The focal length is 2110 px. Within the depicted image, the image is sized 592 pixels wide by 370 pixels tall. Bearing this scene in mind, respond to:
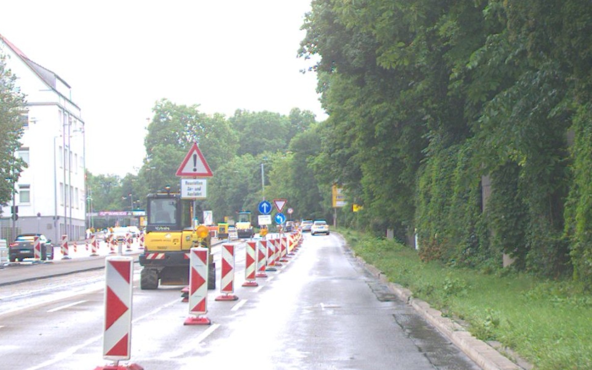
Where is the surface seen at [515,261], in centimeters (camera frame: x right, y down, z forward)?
(574, 198, 5485)

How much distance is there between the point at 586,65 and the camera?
1276 inches

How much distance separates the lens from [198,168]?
46.1 metres

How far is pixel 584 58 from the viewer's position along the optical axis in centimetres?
3242

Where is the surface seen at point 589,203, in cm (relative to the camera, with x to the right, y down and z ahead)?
(530, 33, 3791)

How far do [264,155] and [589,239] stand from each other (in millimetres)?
10240

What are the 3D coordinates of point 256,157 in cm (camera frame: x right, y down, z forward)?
(-87, -59, 4611)

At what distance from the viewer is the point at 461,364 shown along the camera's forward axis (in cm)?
2609

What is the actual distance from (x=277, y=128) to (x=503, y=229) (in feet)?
58.2

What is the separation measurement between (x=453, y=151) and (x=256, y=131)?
32.4 meters

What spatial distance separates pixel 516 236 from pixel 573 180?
12.5 m

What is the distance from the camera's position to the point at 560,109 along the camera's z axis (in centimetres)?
3848

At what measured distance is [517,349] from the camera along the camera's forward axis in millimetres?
25862

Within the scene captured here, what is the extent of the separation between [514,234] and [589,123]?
16609 millimetres

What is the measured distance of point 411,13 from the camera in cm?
4282

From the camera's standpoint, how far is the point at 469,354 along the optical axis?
2799 cm

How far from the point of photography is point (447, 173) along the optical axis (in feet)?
255
